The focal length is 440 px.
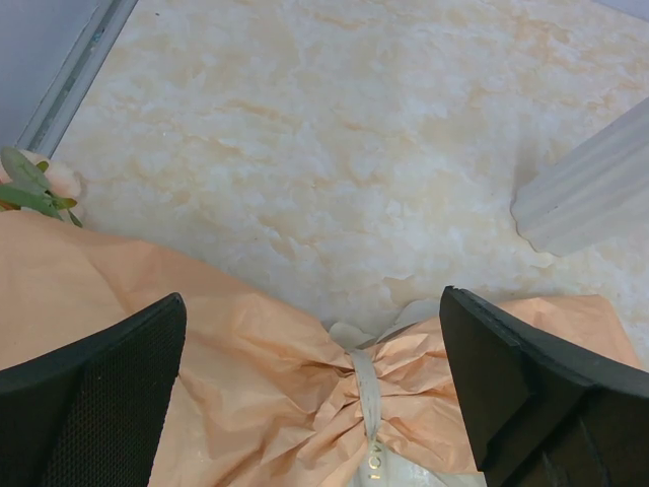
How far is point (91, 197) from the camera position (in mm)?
362

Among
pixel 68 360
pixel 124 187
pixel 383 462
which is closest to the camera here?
pixel 68 360

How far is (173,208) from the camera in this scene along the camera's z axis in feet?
1.23

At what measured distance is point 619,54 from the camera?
0.55 m

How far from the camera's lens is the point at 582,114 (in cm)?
50.4

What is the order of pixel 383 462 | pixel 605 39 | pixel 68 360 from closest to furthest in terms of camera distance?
pixel 68 360 < pixel 383 462 < pixel 605 39

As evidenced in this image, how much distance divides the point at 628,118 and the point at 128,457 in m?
0.37

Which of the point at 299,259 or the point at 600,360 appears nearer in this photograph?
the point at 600,360

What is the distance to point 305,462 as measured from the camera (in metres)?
0.26

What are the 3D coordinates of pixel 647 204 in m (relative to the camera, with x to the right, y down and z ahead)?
(0.236, -0.028, 0.319)

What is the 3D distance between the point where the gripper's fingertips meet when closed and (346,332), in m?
0.22

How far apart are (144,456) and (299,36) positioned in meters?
0.44

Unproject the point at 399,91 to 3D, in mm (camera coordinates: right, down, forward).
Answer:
(78, -160, 462)

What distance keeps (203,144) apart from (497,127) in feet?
1.01

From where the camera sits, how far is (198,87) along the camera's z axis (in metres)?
0.42

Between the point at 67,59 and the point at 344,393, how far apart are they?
0.40m

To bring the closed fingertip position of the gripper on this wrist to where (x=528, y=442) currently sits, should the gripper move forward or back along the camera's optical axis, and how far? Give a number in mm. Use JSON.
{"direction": "back", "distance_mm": 59}

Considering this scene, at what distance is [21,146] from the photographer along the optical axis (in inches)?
15.23

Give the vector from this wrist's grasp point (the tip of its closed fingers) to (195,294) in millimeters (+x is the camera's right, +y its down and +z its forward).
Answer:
(-83, 14, 137)

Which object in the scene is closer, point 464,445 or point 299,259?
point 464,445

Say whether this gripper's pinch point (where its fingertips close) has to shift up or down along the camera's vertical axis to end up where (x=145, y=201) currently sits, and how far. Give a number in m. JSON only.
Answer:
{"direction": "up", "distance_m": 0.055}

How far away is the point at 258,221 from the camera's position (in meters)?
0.38

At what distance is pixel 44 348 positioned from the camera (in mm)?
232

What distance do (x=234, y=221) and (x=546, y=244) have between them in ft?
0.96

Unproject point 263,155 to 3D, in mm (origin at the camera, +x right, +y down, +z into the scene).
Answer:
(-57, -81, 406)

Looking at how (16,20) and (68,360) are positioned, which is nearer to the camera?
(68,360)
